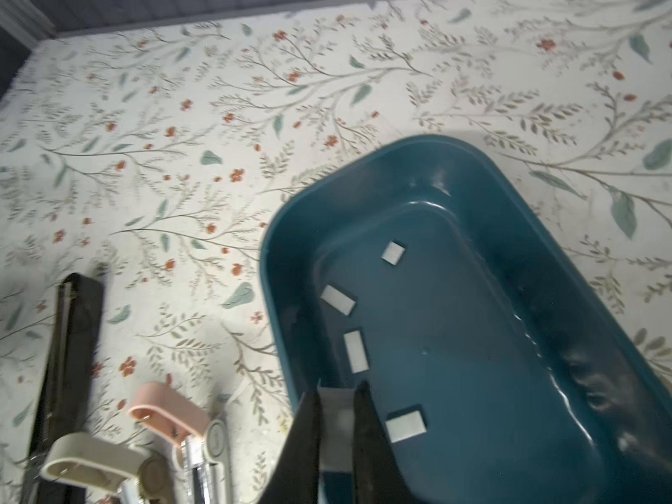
Query: What's the depth of the teal tray at pixel (429, 144) in this frame in millimeters?
Result: 190 mm
Query: I'd like to know the distance between pixel (486, 404) and the pink-and-white stapler at pixel (168, 412). Use millimeters.
Result: 206 mm
Query: what depth is the pink-and-white stapler at pixel (168, 412) at
Use millimeters.
Result: 184 mm
Query: What's farther from the viewpoint: the loose staples at pixel (356, 351) or pixel (647, 424)?
Result: The loose staples at pixel (356, 351)
Query: Is pixel (67, 216) set back farther from the camera than pixel (486, 404)? True or false?
Result: True
Query: What distance is pixel (203, 105) from the camera at in millimeters?
Result: 353 mm
Query: What is the depth value of pixel (80, 220) in millimeters?
Result: 342 mm
Query: Seen from the camera, which is farther off, pixel (71, 326) or pixel (380, 451)?
Result: Pixel (71, 326)
